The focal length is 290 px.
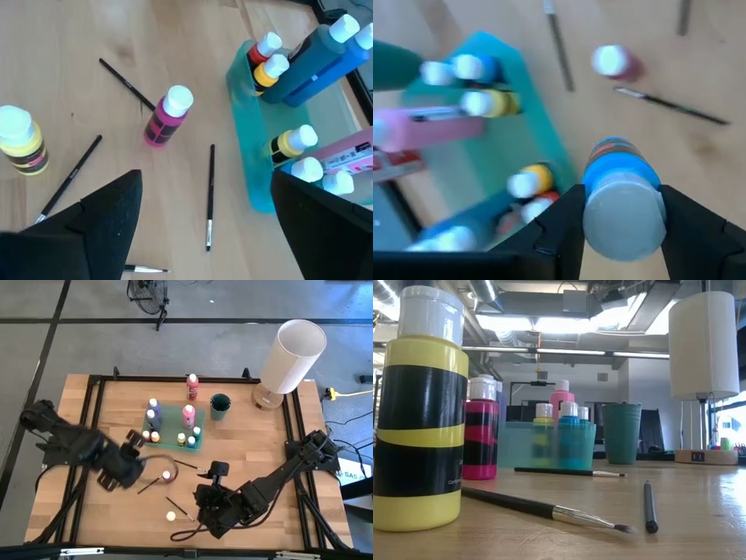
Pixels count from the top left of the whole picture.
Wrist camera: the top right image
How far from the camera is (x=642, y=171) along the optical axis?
10.3cm

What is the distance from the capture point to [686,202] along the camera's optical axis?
0.08 metres

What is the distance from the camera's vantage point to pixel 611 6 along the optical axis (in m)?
0.35

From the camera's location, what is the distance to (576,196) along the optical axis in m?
0.09

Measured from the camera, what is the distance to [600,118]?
1.223 ft

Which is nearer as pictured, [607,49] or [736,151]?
[607,49]

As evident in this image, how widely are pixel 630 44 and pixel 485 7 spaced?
21.9 centimetres

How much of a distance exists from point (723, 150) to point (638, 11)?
0.19 m

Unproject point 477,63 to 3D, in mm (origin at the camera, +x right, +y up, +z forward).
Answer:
(-90, 85, 331)

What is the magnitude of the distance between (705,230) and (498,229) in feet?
0.97

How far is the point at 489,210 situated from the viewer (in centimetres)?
33.1

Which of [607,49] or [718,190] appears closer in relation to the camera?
[607,49]

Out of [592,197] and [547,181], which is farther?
[547,181]

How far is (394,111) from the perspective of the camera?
1.110 feet

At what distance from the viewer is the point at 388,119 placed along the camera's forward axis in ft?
1.09

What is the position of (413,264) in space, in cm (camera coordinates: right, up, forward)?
(-1.8, -1.6, 3.7)

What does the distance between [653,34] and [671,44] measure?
0.079 feet
